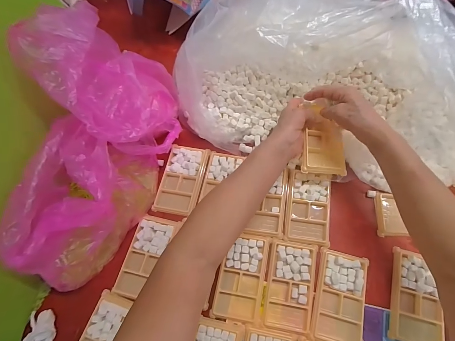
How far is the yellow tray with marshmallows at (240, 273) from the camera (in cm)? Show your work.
Edge pixels: (247, 234), (233, 321)
Actual size: about 14.9 cm
Size in the image = sqrt((247 - 233)^2 + (321 - 234)^2) = 88 px
Focal length: about 240 px
Distance = focal length * actual size / size in the image = 240 * 14.9 / 88 = 40.6 cm
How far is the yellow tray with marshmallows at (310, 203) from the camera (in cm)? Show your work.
Edge pixels: (312, 176), (305, 243)
Actual size: about 12.4 cm
Size in the image = sqrt((312 - 305)^2 + (243 - 176)^2) = 67 px
Distance = focal length * actual size / size in the image = 240 * 12.4 / 67 = 44.4 cm
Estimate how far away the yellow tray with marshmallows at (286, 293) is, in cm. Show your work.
Edge pixels: (296, 243), (283, 331)
Actual size: about 14.9 cm
Size in the image = sqrt((296 - 283)^2 + (331 - 243)^2) = 89 px
Distance = focal length * actual size / size in the image = 240 * 14.9 / 89 = 40.2 cm
